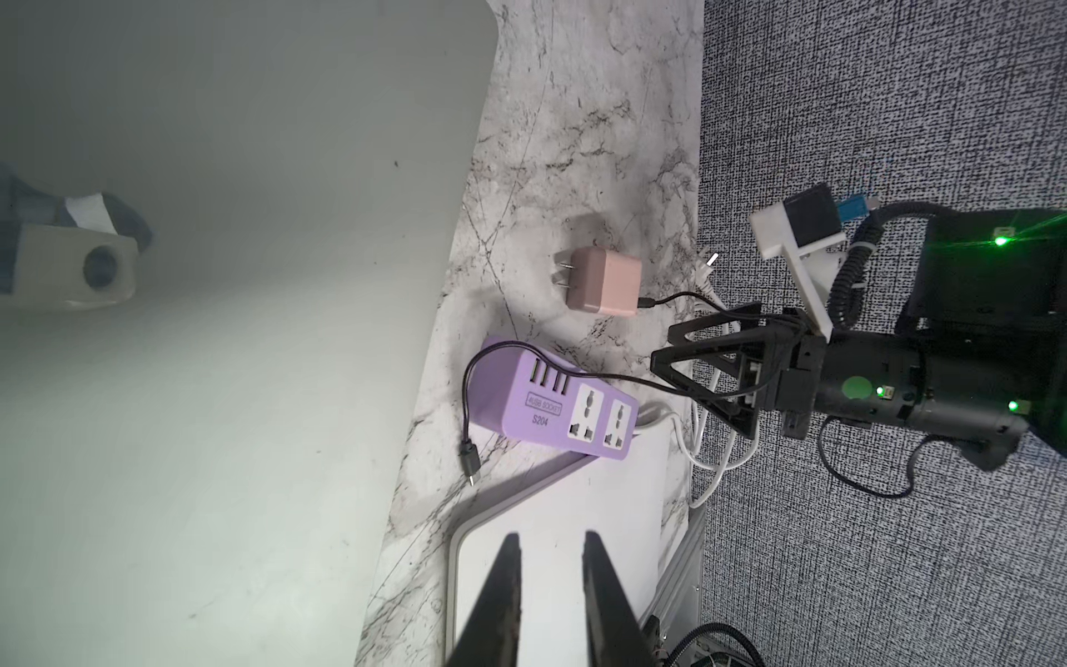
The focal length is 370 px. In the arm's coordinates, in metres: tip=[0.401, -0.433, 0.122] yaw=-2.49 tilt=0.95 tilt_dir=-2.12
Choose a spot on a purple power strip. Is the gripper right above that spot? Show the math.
Purple power strip: at (542, 406)
Where the gripper would land: (364, 450)
Error right in the picture ≈ 0.090 m
Error up in the picture ≈ -0.004 m
Picture right, in the arm's axes = (cos(yaw), sin(yaw)) = (cos(-2.49), sin(-2.49)) = (-0.795, -0.606)
Picture up, in the arm's axes = (-sin(yaw), cos(yaw)) = (0.606, -0.795)
Move = error right × picture right + error up × picture up = 0.090 × (-0.795, -0.606) + (-0.004) × (0.606, -0.795) = (-0.074, -0.051) m
New position = tip + move = (0.401, -0.433) + (-0.074, -0.051) = (0.327, -0.484) m
Length of the move = √((-0.074)² + (-0.051)²) = 0.090 m
Lined up (within 0.02 m)? 0.090 ≥ 0.02, so no
